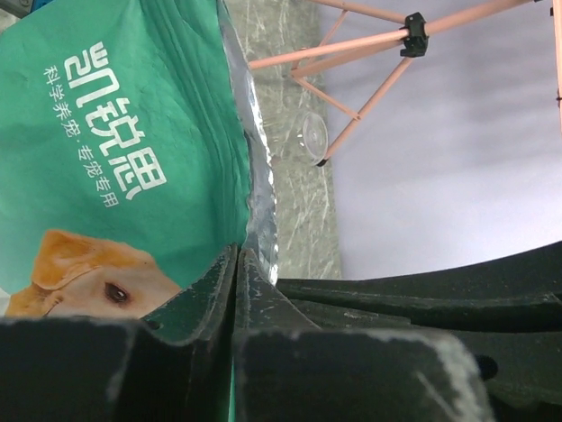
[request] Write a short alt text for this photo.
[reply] A black gripper is next to a green bag with a dog on it, near a stand with pinkish legs.
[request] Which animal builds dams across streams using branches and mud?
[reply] The beaver
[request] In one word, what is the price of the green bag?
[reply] Unknown
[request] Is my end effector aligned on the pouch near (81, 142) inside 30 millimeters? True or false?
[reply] False
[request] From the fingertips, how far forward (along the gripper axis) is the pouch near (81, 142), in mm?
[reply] About 42 millimeters
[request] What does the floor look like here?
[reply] Grey with a mottled pattern
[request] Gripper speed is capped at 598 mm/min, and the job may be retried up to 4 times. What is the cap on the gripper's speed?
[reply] 598 mm/min
